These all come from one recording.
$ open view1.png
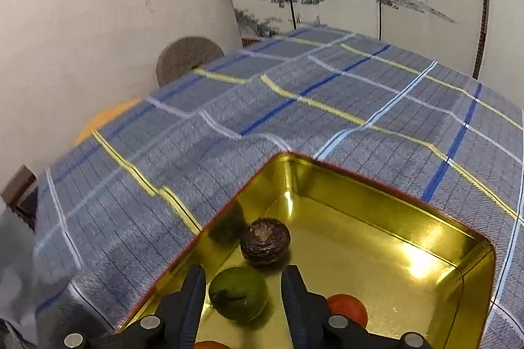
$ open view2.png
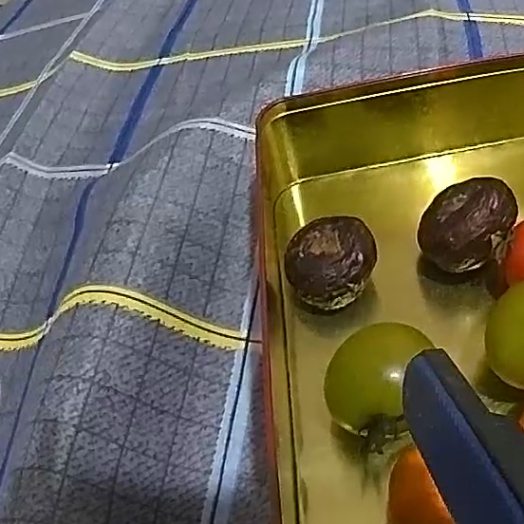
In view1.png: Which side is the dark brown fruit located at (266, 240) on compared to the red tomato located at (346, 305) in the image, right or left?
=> left
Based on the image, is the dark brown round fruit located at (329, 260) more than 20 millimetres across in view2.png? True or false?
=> true
